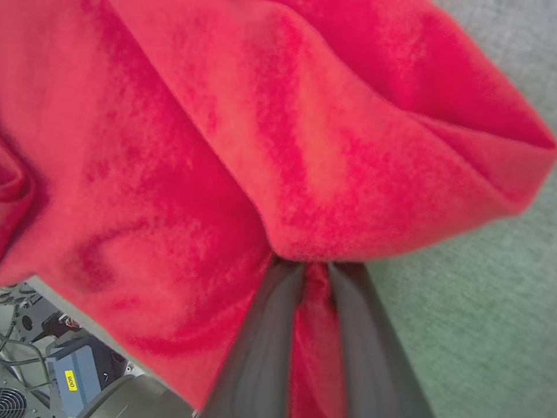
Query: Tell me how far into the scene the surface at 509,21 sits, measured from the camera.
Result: 6.1 centimeters
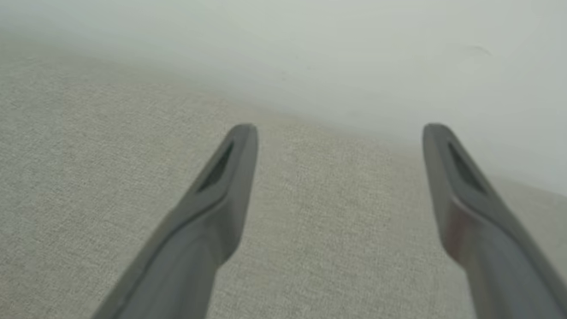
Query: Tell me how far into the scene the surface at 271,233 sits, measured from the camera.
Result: 34.0 centimeters
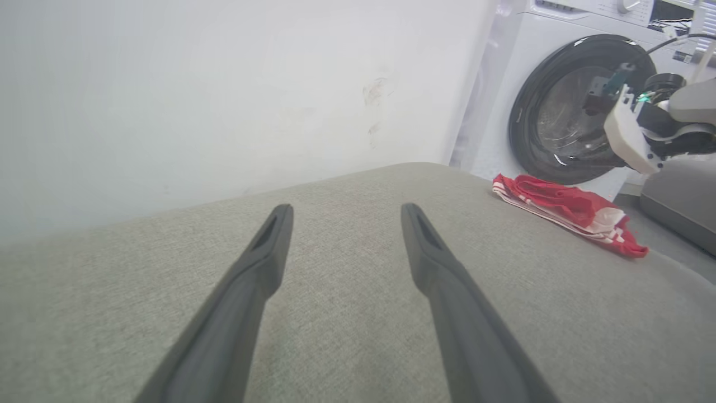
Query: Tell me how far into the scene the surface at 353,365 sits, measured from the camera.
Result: 14.9 centimeters
